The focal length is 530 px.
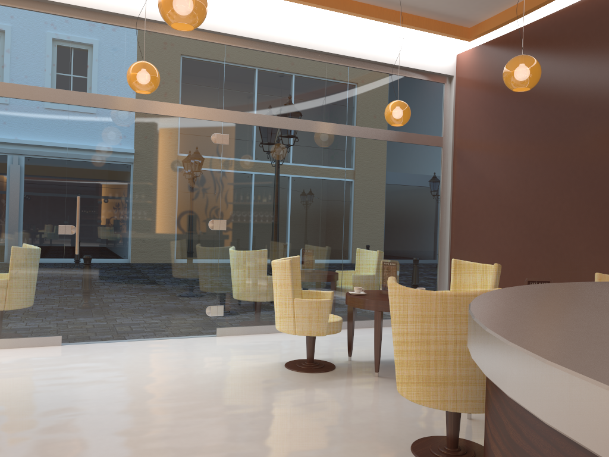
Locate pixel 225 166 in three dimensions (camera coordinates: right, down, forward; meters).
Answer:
(-0.93, -0.73, 6.16)

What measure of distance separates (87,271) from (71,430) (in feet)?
8.45

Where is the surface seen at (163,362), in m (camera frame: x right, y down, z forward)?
(-1.32, 1.25, 4.92)

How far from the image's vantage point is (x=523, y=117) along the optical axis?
6.29 metres

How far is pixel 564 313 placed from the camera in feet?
4.41

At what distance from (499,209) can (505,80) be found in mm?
2561

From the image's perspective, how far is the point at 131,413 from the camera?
141 inches

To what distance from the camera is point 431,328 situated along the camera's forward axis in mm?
2800

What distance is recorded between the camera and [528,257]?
6.16 m

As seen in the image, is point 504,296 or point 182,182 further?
point 182,182

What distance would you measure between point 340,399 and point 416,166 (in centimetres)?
410

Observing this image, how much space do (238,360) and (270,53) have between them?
143 inches

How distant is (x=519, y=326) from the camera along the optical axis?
1.12m

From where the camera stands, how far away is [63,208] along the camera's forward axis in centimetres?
546

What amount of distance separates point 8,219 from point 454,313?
4.52 m

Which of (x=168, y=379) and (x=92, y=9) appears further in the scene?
(x=92, y=9)

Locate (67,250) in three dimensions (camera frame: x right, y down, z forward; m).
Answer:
(-2.46, 0.23, 5.48)

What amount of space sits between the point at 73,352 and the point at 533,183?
5313mm

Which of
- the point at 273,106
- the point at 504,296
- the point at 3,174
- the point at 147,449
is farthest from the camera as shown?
the point at 273,106

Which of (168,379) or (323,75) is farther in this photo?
(323,75)

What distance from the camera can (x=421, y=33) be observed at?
22.5ft

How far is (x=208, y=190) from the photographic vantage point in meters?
6.08

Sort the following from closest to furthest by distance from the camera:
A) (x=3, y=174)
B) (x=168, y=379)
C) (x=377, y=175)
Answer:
(x=168, y=379), (x=3, y=174), (x=377, y=175)
